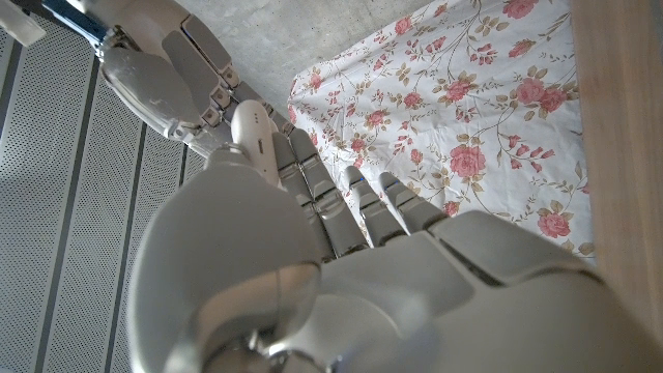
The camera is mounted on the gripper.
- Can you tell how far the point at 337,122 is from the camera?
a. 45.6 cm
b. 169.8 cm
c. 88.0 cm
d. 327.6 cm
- c. 88.0 cm
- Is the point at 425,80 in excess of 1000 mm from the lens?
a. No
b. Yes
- a. No
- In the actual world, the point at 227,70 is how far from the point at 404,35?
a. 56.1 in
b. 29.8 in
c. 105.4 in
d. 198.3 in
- b. 29.8 in
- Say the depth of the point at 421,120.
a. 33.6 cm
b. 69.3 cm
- b. 69.3 cm
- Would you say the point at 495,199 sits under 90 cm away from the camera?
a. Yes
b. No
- a. Yes
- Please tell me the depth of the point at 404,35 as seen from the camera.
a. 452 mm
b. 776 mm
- b. 776 mm
